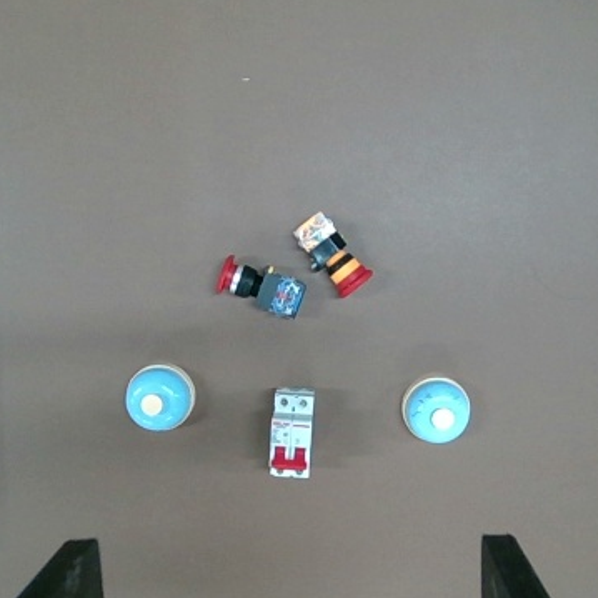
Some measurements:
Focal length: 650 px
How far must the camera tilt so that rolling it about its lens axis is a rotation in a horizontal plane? 6°
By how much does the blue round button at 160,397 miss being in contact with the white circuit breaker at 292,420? 7.7 cm
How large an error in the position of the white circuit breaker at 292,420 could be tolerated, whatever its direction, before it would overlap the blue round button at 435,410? 8.2 cm
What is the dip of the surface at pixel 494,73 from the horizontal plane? 0°
